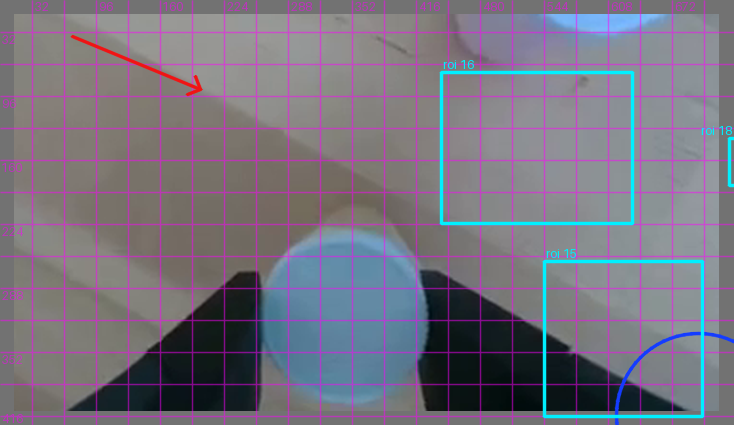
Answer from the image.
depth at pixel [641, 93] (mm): 152
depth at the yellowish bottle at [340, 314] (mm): 97
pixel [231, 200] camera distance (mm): 155
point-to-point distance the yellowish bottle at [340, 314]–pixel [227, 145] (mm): 72
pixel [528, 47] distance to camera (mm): 128
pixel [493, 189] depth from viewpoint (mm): 155
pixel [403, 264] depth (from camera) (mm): 98
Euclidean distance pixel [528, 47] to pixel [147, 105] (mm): 91
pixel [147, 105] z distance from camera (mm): 151
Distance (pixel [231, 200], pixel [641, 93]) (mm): 101
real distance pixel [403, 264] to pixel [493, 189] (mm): 64
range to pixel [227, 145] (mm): 153
